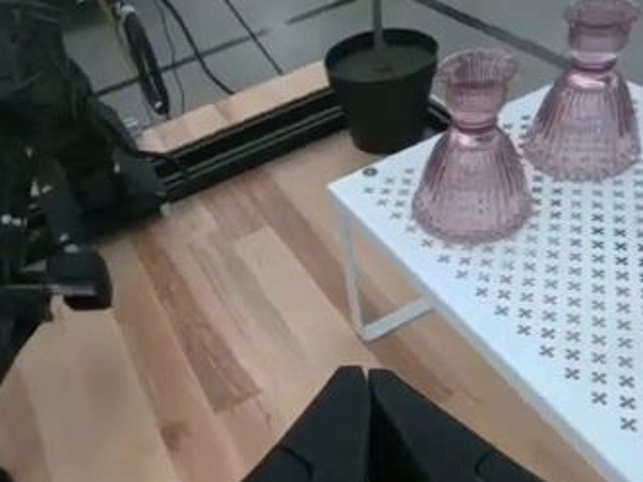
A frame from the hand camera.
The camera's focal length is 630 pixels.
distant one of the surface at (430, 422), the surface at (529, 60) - the surface at (529, 60)
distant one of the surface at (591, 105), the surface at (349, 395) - the surface at (591, 105)
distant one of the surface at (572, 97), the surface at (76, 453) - the surface at (76, 453)
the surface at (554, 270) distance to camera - 33.7 cm
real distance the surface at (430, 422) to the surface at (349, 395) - 1.4 cm
